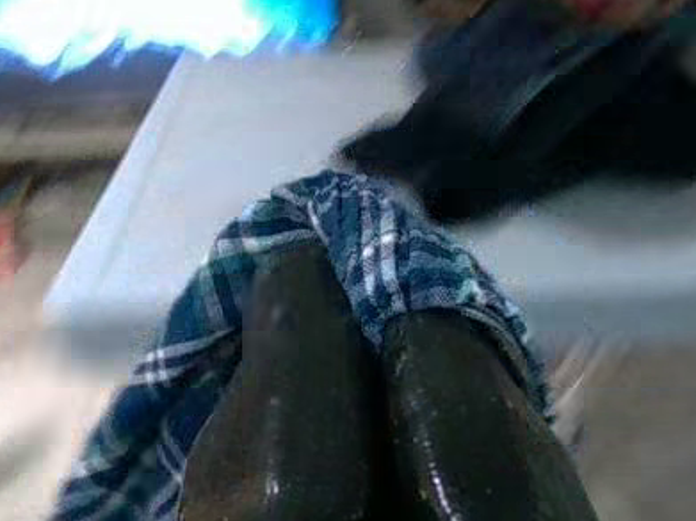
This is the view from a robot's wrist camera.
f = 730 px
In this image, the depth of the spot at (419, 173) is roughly 498 millimetres.
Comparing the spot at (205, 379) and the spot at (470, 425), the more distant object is the spot at (205, 379).
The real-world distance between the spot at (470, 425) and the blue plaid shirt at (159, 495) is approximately 82 millimetres.
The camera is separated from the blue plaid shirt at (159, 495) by 125 millimetres.
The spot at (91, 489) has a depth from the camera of 126 millimetres.
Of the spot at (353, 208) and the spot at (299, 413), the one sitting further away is the spot at (353, 208).
